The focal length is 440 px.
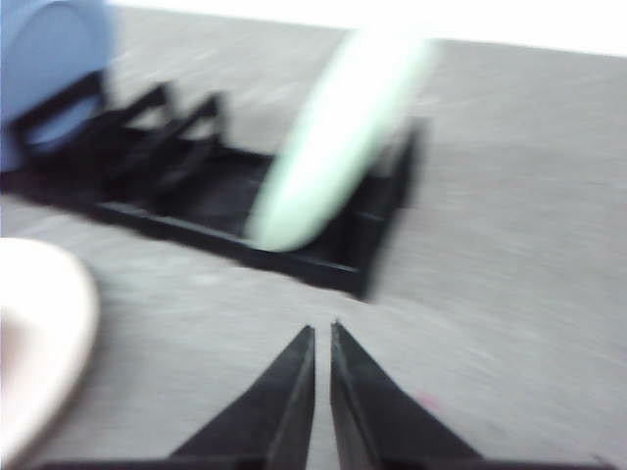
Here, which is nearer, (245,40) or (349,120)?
(349,120)

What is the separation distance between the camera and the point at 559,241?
0.336 metres

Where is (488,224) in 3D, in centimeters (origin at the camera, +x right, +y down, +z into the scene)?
(13.1, -0.7, 35.1)

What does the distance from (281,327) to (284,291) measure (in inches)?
1.16

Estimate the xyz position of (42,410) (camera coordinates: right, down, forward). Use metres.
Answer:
(-0.149, 0.094, 0.236)

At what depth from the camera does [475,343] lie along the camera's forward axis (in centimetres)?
27.5

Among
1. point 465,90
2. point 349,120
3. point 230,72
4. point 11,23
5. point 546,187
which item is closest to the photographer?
point 349,120

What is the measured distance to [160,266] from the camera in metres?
0.330

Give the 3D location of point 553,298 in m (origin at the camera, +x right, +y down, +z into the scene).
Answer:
(0.155, 0.043, 0.299)

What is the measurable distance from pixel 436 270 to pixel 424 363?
7.6 centimetres

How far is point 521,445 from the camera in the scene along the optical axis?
23.1 centimetres

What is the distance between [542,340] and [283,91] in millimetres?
386

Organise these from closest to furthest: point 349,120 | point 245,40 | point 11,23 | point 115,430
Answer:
point 349,120, point 115,430, point 11,23, point 245,40

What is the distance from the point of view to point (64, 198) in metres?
0.360

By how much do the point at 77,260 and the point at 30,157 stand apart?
102 mm

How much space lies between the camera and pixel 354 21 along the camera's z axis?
0.652m

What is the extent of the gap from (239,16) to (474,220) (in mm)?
547

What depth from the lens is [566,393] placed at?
0.251 metres

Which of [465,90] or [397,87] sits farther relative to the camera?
[465,90]

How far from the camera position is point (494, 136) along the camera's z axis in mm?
441

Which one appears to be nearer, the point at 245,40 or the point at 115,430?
the point at 115,430

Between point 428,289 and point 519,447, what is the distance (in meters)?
0.109

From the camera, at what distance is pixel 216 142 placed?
39.5 cm
